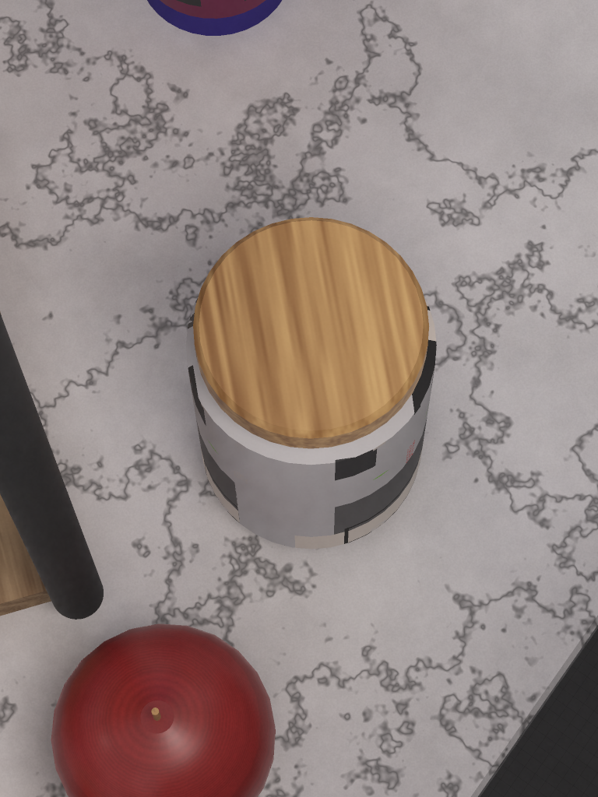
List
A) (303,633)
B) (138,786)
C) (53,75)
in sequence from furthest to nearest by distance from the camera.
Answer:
(53,75) > (303,633) > (138,786)

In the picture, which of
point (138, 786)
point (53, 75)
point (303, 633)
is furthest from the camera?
point (53, 75)

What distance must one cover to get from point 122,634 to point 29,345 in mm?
143

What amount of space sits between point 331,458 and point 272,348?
0.135 ft

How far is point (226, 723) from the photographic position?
0.76m

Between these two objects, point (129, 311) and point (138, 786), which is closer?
point (138, 786)

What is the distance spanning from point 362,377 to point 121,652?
132 millimetres

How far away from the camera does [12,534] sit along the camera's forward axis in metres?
0.83

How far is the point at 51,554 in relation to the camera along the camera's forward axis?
0.75m

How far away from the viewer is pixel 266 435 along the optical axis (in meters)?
0.73

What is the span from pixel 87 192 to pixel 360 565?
0.19 m

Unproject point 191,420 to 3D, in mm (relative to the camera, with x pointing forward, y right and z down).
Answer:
(862, -41, 9)

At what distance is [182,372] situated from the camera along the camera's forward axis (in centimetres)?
86.8

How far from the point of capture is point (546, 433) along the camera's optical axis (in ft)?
2.82

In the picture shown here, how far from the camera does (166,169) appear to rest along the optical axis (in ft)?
2.94

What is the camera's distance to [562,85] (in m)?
0.91

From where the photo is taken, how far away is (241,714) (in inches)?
30.03

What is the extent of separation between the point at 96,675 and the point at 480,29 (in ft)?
1.05

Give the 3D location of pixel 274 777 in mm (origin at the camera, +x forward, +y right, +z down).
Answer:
(818, -9, 138)

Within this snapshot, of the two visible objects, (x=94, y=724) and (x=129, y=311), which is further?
(x=129, y=311)

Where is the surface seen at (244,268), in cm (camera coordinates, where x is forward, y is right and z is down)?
(73.7, -1.8, -4.3)

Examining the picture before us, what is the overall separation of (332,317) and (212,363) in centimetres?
4.2
